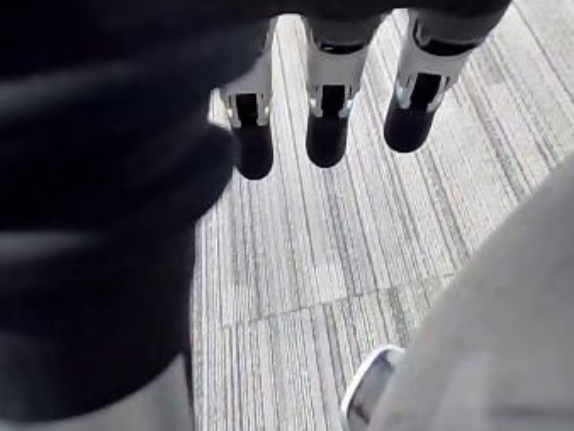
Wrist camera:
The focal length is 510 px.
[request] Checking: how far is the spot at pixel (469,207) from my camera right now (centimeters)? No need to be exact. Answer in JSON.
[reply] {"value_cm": 54}
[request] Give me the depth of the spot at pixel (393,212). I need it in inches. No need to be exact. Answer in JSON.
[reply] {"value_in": 23}
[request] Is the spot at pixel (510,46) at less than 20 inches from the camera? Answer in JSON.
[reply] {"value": false}
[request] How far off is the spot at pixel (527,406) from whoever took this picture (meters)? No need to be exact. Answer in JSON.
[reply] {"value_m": 0.09}
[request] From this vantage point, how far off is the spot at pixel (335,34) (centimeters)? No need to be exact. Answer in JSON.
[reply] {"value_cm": 11}
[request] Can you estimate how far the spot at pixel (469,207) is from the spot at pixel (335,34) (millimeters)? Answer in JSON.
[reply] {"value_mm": 468}
